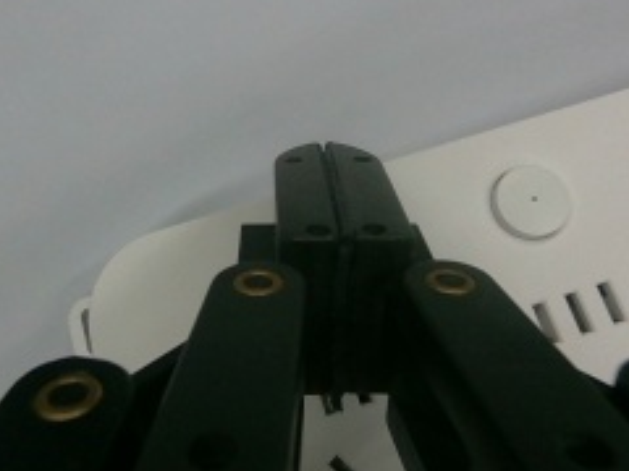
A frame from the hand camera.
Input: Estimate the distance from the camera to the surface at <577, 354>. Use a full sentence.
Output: The camera is separated from the surface at <577, 354> by 11.0 centimetres.
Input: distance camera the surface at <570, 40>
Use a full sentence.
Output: From the viewpoint of this photo, the surface at <570, 40> is 15.9 centimetres away.
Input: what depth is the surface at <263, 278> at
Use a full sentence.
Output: The range from the camera to the surface at <263, 278> is 7.8 centimetres.
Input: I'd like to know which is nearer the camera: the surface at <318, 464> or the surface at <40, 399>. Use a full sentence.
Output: The nearer to the camera, of the surface at <318, 464> and the surface at <40, 399>, is the surface at <40, 399>.
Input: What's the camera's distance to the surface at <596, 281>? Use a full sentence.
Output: The surface at <596, 281> appears at a camera distance of 11.4 centimetres.
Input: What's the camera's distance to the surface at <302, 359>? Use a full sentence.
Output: In this image, the depth of the surface at <302, 359> is roughly 7.1 centimetres.
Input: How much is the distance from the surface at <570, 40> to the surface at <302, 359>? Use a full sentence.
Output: The surface at <570, 40> and the surface at <302, 359> sit about 13.3 centimetres from each other.
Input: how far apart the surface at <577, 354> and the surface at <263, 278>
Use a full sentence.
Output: Going straight from the surface at <577, 354> to the surface at <263, 278> covers 6.8 centimetres.
